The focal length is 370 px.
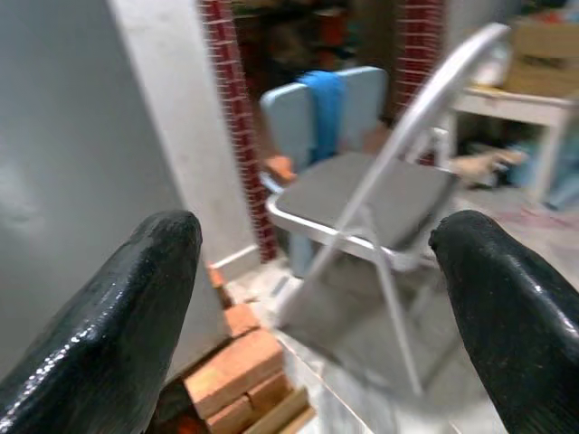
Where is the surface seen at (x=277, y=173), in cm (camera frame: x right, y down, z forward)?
(-3.5, -12.3, 112.7)

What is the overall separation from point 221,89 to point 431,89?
63.9cm

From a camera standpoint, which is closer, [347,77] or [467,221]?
[467,221]

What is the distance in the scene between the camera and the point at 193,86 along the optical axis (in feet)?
3.120

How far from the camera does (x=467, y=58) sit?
0.488 metres

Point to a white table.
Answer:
[507, 103]

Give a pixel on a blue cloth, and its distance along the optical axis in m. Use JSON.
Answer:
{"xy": [325, 103], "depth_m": 0.924}

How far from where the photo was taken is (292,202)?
82.5cm

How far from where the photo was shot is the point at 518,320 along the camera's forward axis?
0.220ft

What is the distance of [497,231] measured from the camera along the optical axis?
82mm

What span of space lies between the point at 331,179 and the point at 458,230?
30.79 inches

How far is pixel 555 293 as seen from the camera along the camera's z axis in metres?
0.063

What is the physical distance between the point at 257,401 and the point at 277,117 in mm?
654

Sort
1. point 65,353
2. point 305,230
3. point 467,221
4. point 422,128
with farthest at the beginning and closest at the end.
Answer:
1. point 305,230
2. point 422,128
3. point 467,221
4. point 65,353

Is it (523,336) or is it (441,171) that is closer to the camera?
(523,336)

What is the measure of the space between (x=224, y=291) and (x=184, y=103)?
1.662ft

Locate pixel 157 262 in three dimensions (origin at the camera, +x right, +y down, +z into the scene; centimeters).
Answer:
(-2.6, 1.0, 7.2)

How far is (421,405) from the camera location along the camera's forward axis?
0.814 metres

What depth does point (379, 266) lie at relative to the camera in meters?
0.686
